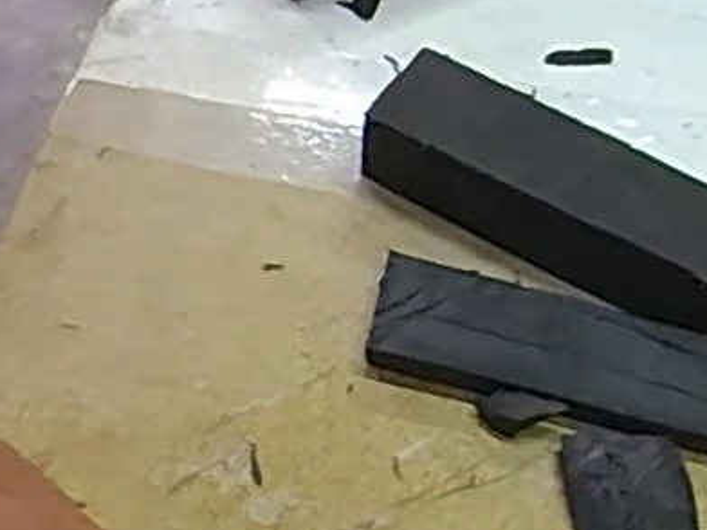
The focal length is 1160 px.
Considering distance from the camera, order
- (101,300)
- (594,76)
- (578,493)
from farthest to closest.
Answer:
(594,76) > (101,300) > (578,493)

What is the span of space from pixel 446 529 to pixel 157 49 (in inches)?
5.27

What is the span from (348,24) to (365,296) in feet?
0.264

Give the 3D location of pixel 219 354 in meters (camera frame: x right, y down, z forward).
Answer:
(-0.027, 0.018, 0.229)

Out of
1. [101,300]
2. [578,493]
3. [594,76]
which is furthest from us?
[594,76]

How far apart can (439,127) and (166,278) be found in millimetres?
64

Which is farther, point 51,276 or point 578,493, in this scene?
point 51,276

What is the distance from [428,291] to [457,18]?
0.089 meters

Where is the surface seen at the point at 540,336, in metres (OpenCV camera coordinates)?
(0.036, 0.014, 0.223)

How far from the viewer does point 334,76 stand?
0.274 metres

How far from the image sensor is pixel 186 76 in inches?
10.66

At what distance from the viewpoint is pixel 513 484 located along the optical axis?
21.7 cm

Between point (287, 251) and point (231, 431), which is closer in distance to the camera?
point (231, 431)

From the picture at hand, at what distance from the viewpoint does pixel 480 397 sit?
22.2 cm

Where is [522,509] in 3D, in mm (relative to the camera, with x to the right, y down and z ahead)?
(31, 45, 214)

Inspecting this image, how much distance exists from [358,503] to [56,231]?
8.6 cm

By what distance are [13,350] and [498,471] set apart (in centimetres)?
9.7

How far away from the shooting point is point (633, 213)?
0.738 feet

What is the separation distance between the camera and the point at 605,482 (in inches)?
8.28

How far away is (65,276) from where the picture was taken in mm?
237

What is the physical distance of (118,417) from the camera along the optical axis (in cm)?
22.1

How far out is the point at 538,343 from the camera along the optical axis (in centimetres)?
22.3

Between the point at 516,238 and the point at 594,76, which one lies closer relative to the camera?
the point at 516,238
